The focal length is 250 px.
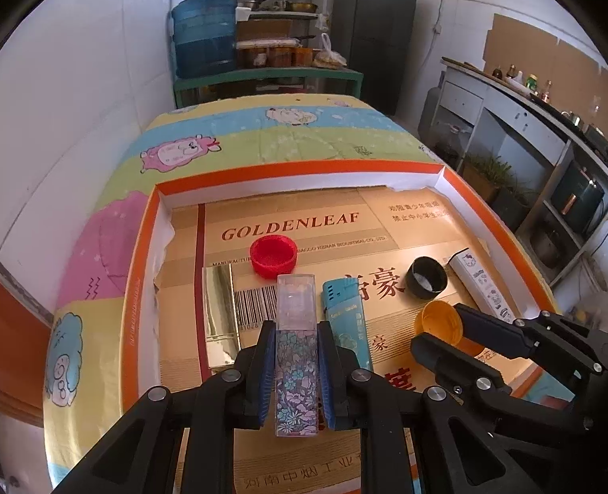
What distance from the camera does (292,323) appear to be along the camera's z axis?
119mm

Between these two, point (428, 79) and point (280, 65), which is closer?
point (280, 65)

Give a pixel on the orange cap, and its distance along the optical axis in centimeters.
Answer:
(436,320), 12.7 centimeters

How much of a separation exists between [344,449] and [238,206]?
195mm

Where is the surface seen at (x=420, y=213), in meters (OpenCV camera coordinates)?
(0.114, -0.034, 0.222)

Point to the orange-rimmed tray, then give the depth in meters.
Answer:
[287, 169], 0.207 meters

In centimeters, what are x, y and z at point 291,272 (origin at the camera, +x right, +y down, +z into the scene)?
(-0.8, 1.7, 16.0)

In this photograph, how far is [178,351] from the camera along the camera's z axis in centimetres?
12.1

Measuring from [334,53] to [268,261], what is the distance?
1.151 meters

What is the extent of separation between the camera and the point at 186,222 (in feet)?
0.628

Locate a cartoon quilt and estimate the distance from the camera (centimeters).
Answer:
(263,135), 32.3 centimeters

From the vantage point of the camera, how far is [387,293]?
157 millimetres

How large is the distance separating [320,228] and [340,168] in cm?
6.7

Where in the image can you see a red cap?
[273, 256]

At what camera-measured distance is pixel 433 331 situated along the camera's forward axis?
0.412 ft

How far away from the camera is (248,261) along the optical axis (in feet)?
0.546

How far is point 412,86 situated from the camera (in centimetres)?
179.7

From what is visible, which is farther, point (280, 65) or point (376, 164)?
point (280, 65)

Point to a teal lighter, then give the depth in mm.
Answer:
[345,322], 129 mm

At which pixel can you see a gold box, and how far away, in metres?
(221, 310), 0.122 metres

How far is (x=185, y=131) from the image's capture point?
34.3 cm

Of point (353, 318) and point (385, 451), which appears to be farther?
point (353, 318)

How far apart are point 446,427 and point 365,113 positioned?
0.527 metres
